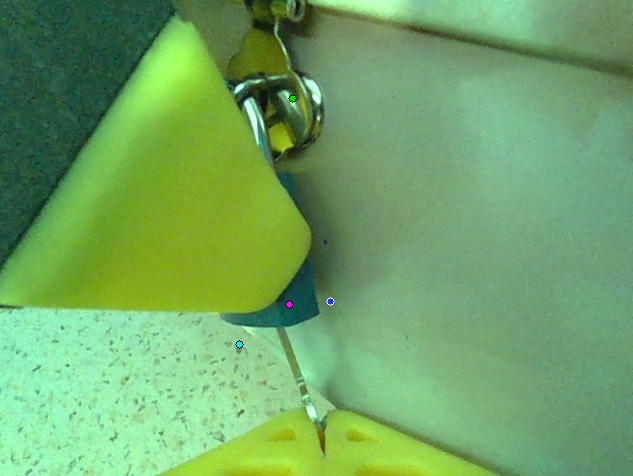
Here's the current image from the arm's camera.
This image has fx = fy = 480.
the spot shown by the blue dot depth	8.5 cm
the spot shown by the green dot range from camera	7.1 cm
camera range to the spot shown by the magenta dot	7.8 cm
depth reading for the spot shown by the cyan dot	21.0 cm
